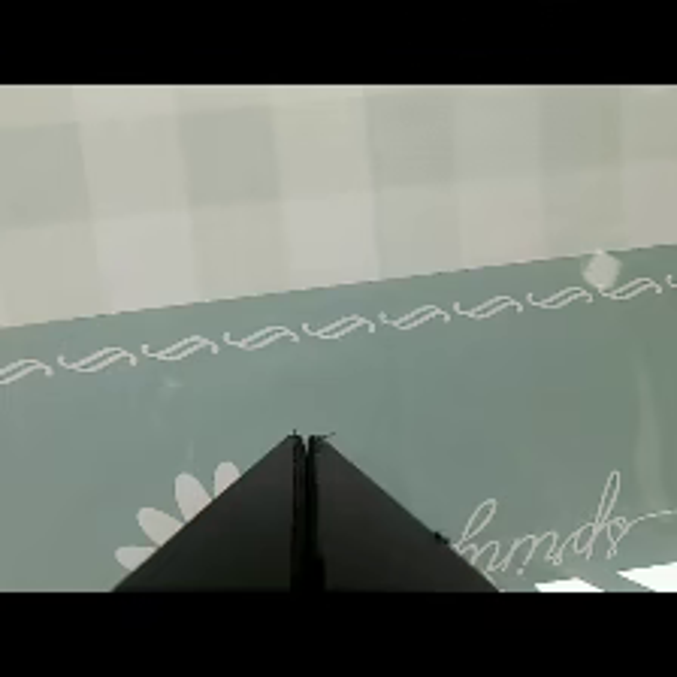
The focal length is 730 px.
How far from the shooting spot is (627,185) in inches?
12.95

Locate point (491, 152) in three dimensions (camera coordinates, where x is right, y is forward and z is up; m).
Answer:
(0.077, 0.317, 0.086)

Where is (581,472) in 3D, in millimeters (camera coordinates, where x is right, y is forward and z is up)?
(127, 346, -59)

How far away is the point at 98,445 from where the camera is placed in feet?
1.013

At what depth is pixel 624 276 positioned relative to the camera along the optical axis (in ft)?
1.099

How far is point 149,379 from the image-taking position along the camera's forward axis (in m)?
0.308

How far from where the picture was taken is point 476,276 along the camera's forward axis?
324mm

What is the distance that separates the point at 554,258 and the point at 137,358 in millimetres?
190

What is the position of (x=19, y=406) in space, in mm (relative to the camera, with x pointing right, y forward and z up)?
(-123, 301, -23)

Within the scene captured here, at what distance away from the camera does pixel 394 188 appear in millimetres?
313

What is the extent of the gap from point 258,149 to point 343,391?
110 millimetres

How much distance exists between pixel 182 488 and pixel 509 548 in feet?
0.514

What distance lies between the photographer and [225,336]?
31.0 centimetres

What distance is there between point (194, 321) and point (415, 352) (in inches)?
3.86

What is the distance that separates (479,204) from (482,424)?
10.0 centimetres

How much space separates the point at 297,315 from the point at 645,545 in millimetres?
208

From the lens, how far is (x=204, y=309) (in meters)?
0.307

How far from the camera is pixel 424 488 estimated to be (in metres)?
0.334
